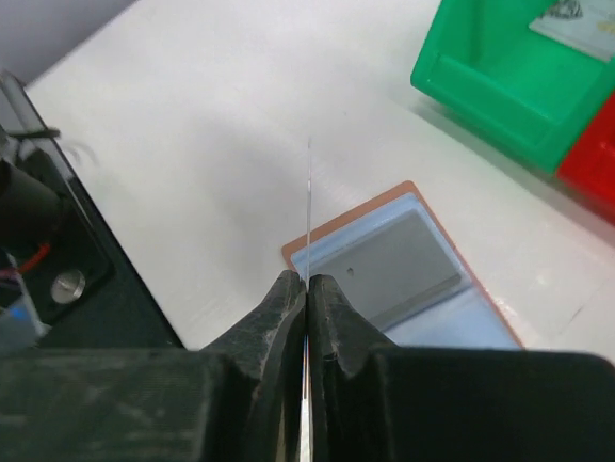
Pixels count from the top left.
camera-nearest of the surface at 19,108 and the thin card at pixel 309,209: thin card at pixel 309,209
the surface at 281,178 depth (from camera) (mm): 325
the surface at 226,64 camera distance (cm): 40.5
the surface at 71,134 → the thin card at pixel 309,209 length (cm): 28.4
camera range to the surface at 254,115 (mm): 364
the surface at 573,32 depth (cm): 30.6
